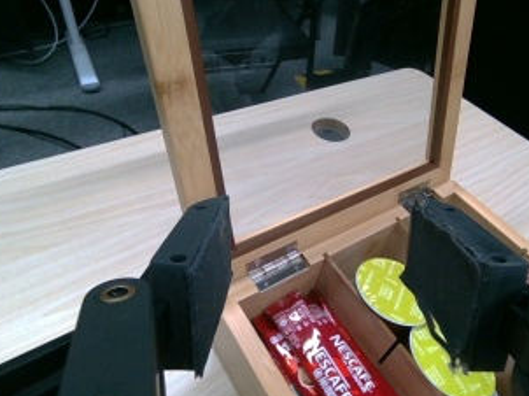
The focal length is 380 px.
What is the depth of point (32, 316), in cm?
27.5
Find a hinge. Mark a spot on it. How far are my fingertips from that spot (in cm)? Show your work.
Where the fingertips would meet: at (321, 233), depth ≈ 11.4 cm
Hinge: at (279, 265), depth ≈ 24.4 cm
Forward = object depth - fingertip depth = 24.4 - 11.4 = 13.0 cm
Right of the fingertips ≈ -1.6 cm
Down from the fingertips ≈ 2.9 cm
Distance = sqrt(forward^2 + right^2 + down^2) = sqrt(13.0^2 + (-1.6)^2 + 2.9^2) = 13.4 cm
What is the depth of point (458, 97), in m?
0.29
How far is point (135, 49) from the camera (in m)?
1.78
